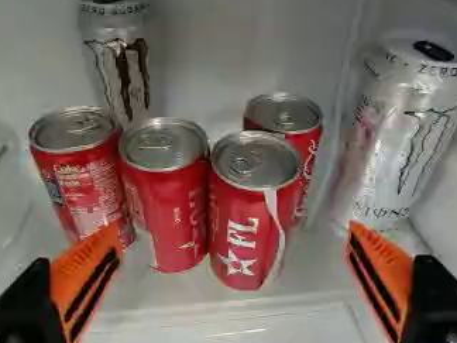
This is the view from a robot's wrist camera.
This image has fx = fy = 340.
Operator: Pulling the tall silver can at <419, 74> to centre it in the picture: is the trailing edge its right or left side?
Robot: right
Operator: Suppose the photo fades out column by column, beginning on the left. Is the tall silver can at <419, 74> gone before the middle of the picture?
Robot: no
